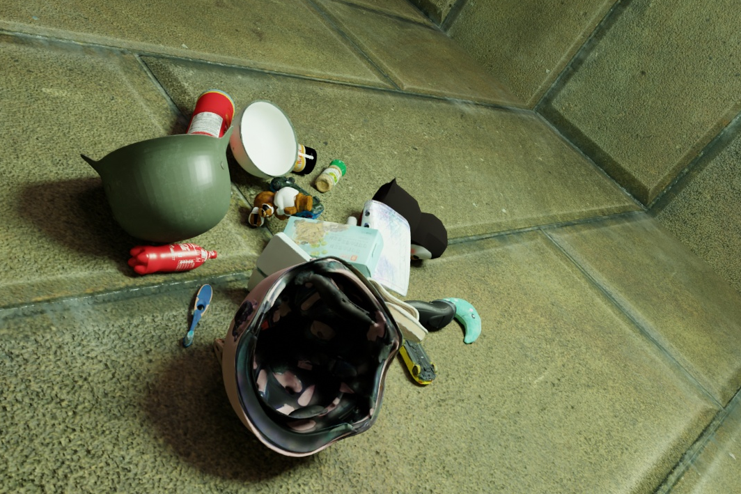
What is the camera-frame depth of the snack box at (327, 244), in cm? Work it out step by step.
Edge pixels: (285, 226), (379, 256)
Physical size across the view ≈ 16.9 cm
Size in pixels = √((379 - 285)² + (256 - 226)²) = 99 px
Focal length ≈ 640 px
Distance from the camera = focal length × physical size / size in pixels = 640 × 16.9 / 99 = 109.3 cm
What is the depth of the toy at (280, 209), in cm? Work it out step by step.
Edge pixels: (247, 219), (313, 198)
Physical size across the view ≈ 12.5 cm
Size in pixels = √((313 - 247)² + (219 - 198)²) = 69 px
Distance from the camera = focal length × physical size / size in pixels = 640 × 12.5 / 69 = 115.9 cm
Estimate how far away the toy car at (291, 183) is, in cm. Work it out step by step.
Edge pixels: (271, 179), (318, 216)
Physical size across the view ≈ 11.8 cm
Size in pixels = √((318 - 271)² + (216 - 179)²) = 60 px
Distance from the camera = focal length × physical size / size in pixels = 640 × 11.8 / 60 = 125.9 cm
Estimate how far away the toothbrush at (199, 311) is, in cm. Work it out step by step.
Edge pixels: (208, 284), (184, 347)
Physical size across the view ≈ 9.8 cm
Size in pixels = √((208 - 184)² + (347 - 284)²) = 67 px
Distance from the camera = focal length × physical size / size in pixels = 640 × 9.8 / 67 = 93.6 cm
